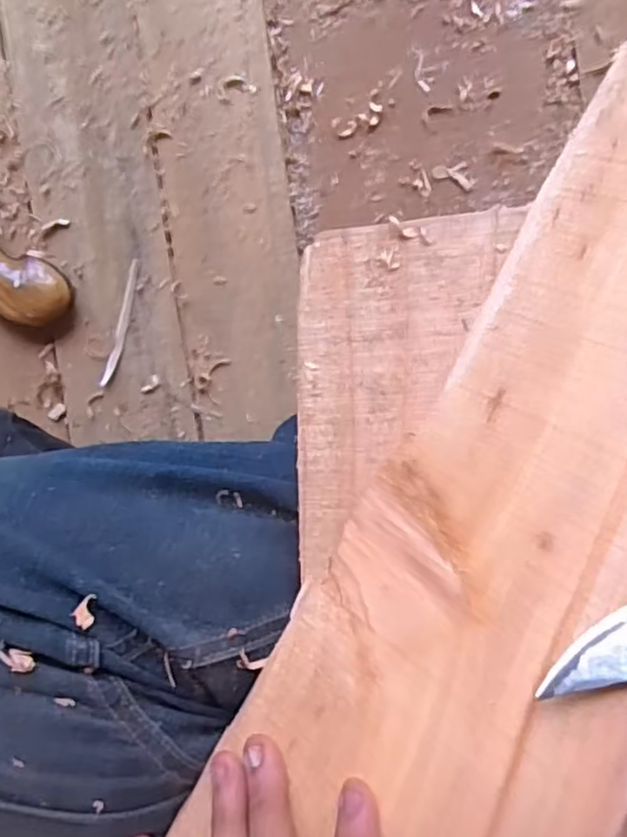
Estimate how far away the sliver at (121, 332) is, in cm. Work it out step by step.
Edge pixels: (138, 259), (104, 389)
Physical size ≈ 9.3 cm
Size in pixels = √((138 - 104)² + (389 - 259)²) = 134 px
Focal length ≈ 690 px
Depth = focal length × physical size / size in pixels = 690 × 9.3 / 134 = 47.9 cm
